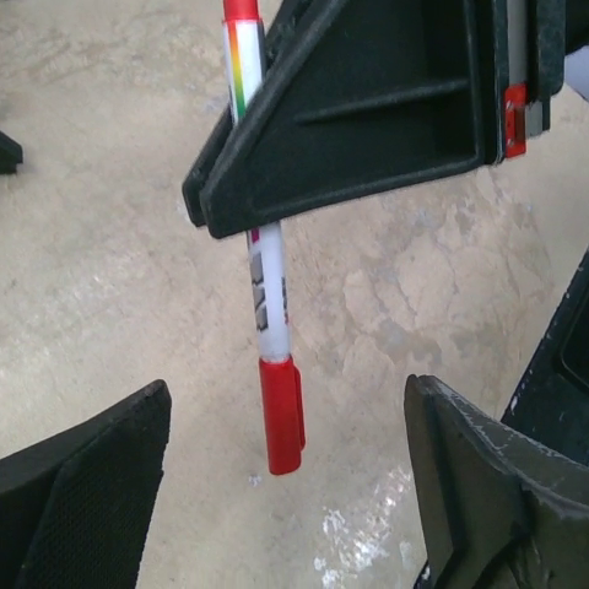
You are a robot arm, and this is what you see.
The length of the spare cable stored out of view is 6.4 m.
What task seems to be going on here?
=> Gripping or handing over a marker
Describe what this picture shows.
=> A black gripper jaw holds a red-capped white marker over a worn beige surface, with two more dark fingers at the bottom of the view.
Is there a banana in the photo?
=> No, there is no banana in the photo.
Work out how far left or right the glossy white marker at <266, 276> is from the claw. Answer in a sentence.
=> The left/right displacement of the glossy white marker at <266, 276> relative to the tool tip is 0.8 cm left.
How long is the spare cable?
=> 6.4 m
